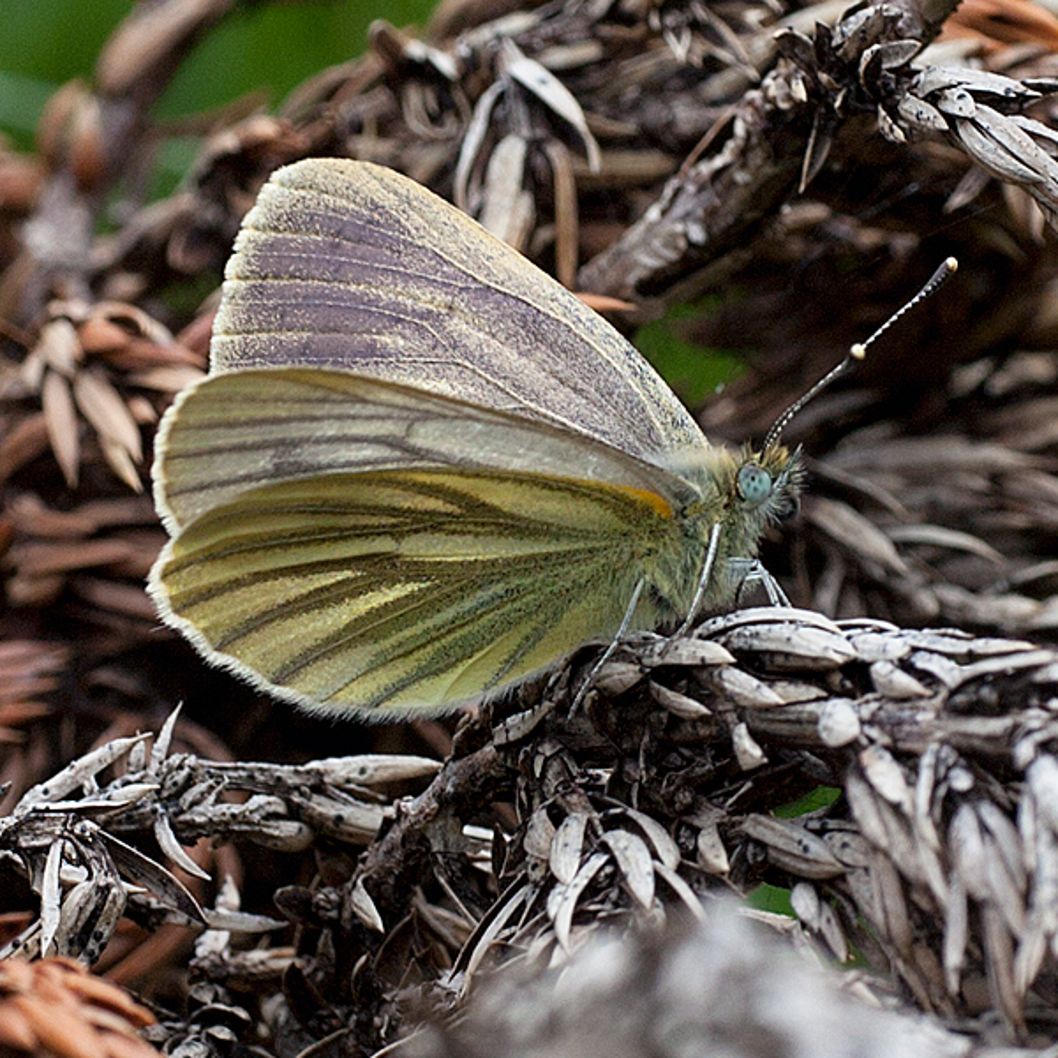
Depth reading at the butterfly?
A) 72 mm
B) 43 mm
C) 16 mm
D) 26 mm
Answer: A
